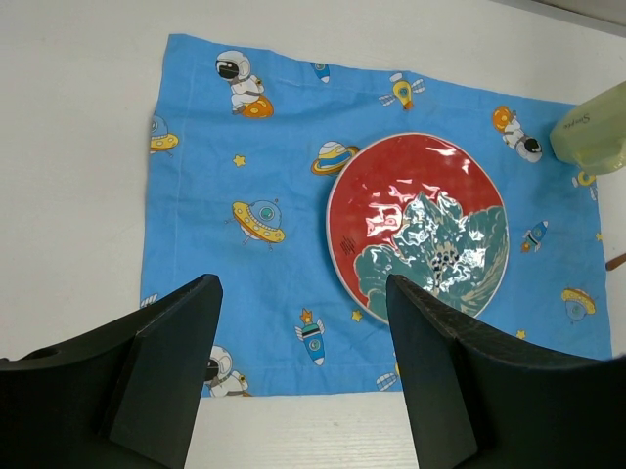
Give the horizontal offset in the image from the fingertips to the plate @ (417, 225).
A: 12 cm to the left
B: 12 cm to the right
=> B
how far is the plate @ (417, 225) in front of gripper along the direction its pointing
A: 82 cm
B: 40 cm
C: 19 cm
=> C
